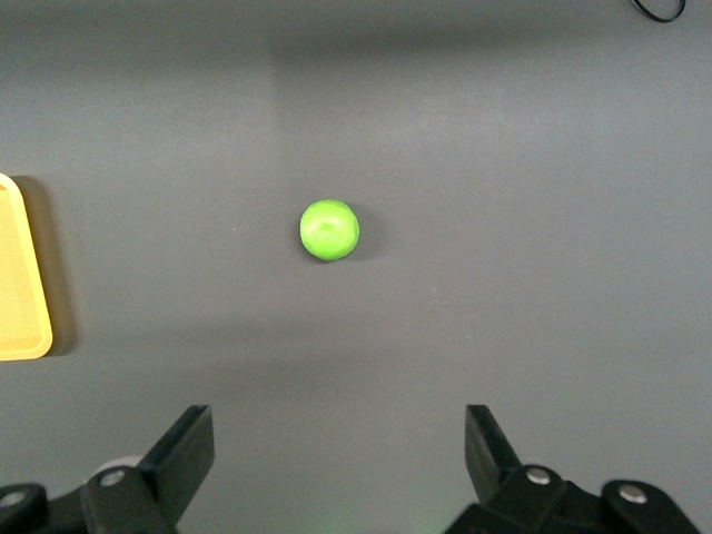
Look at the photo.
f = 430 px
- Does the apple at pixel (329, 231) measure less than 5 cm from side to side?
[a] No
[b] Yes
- [a] No
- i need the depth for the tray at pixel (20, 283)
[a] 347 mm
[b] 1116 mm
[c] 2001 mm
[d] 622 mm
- [d] 622 mm
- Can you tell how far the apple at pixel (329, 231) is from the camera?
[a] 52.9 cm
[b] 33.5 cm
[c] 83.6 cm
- [a] 52.9 cm
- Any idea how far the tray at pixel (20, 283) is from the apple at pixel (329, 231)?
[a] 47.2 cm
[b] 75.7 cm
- [a] 47.2 cm
